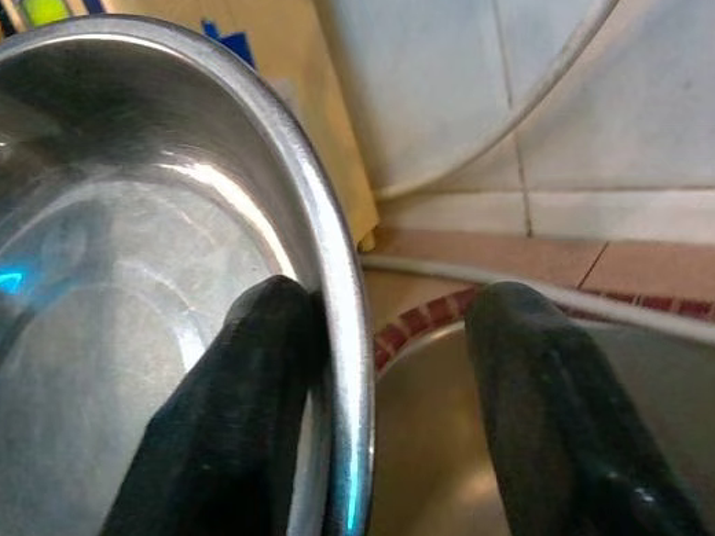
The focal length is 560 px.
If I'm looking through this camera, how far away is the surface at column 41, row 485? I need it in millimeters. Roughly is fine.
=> Approximately 129 mm.
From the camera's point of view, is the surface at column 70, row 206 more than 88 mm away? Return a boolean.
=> True
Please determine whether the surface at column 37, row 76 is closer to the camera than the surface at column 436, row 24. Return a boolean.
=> True
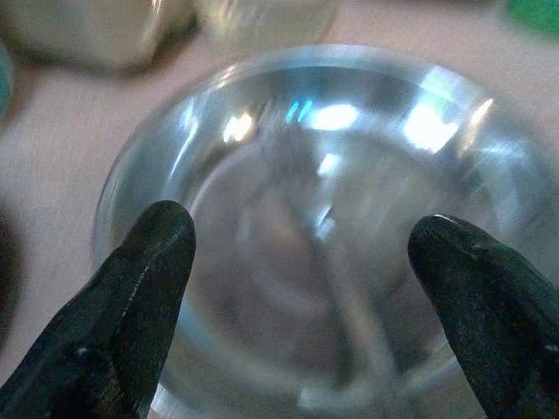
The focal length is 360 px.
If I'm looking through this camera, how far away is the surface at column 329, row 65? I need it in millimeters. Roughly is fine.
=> Approximately 179 mm.
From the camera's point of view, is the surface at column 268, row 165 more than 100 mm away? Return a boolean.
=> True
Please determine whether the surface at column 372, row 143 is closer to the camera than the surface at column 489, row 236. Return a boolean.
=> False
